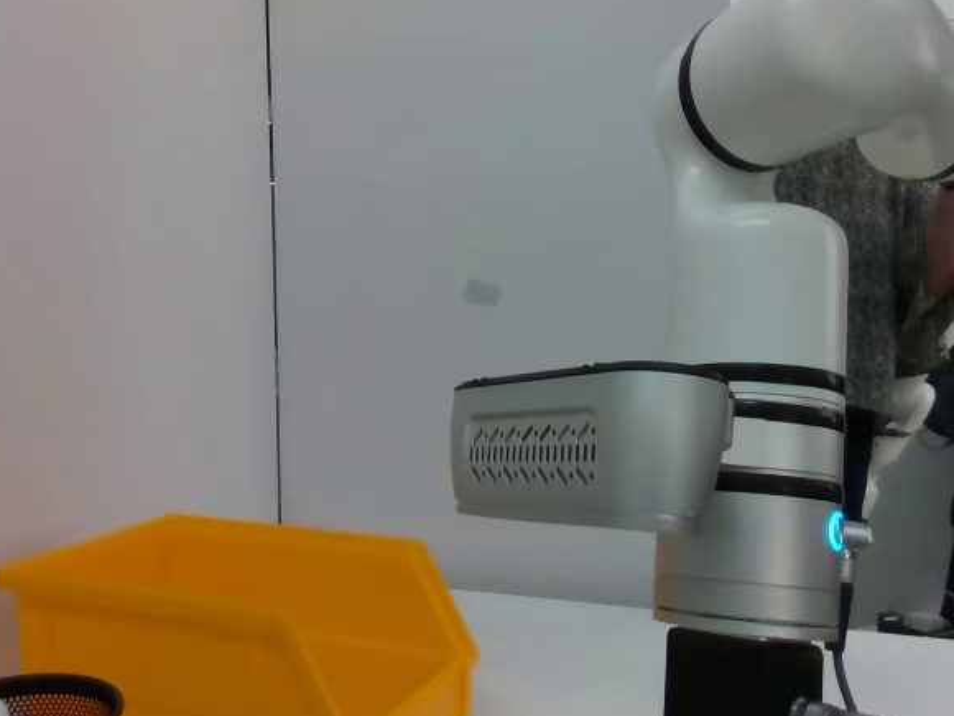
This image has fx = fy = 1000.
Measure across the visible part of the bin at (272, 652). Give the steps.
Real size ≈ 23.8 cm
Edge pixels: (22, 648), (474, 648)
Size in the image = 474 - 22 = 452 px
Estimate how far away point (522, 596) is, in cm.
85.4
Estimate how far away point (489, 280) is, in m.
0.88
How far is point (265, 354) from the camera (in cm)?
93.4
